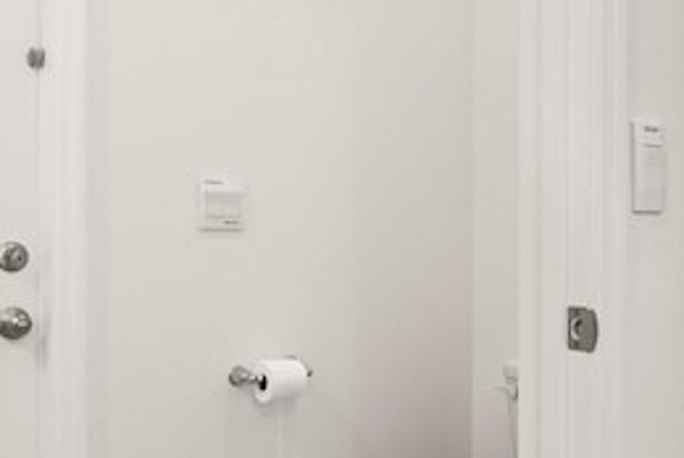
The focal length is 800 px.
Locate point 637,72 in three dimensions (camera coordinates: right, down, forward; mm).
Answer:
(405, -212, 1065)

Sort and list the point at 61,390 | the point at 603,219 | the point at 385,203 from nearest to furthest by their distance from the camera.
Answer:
the point at 603,219
the point at 61,390
the point at 385,203

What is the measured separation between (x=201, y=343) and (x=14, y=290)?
42cm

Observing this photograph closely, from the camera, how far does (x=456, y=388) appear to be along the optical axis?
8.28 ft

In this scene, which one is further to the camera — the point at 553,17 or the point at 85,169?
the point at 85,169

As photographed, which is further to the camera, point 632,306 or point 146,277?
point 146,277

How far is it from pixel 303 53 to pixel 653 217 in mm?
1293

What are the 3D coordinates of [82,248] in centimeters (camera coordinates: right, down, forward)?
(-54, 5, 174)

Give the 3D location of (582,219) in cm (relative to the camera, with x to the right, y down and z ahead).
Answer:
(32, -1, 102)

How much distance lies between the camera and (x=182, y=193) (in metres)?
1.93

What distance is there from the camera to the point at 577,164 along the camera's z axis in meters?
1.02

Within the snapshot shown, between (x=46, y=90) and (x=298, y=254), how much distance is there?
726 mm

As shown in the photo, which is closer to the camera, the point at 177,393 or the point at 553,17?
the point at 553,17

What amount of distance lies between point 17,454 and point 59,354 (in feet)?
0.75

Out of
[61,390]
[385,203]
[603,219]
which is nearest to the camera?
[603,219]

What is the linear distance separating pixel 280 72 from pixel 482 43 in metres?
0.79

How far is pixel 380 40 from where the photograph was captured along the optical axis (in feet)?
7.75

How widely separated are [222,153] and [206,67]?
21 centimetres

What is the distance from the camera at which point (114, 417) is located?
179 centimetres

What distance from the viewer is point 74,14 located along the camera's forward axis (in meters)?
1.76

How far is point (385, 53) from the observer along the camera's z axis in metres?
2.37

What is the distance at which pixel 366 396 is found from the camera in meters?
2.29

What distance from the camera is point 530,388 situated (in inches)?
41.4
